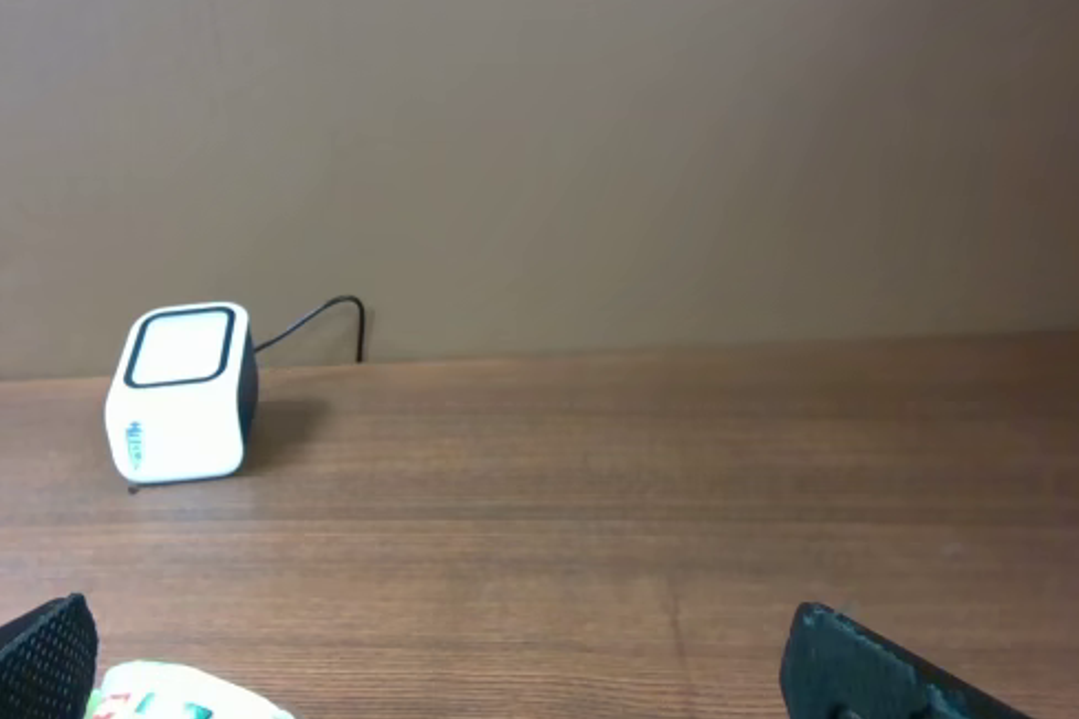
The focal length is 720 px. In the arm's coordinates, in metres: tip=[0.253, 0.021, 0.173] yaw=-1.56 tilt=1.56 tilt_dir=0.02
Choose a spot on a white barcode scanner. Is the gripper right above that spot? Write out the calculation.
White barcode scanner: pixel (184, 395)
Going straight down, the gripper lands: below the picture
Gap right in the picture ≈ -0.184 m
Gap up in the picture ≈ 0.348 m
Picture right, in the arm's axes = (cos(yaw), sin(yaw)) = (cos(-1.56), sin(-1.56)) = (0.011, -1.000)
Picture up, in the arm's axes = (-sin(yaw), cos(yaw)) = (1.000, 0.011)
Move = gap right × picture right + gap up × picture up = -0.184 × (0.011, -1.000) + 0.348 × (1.000, 0.011) = (0.346, 0.188) m
Goal = tip + move = (0.253, 0.021) + (0.346, 0.188) = (0.599, 0.209) m
Distance to move = √(0.346² + 0.188²) = 0.394 m
Lined up (within 0.02 m)? 0.394 ≥ 0.02, so no
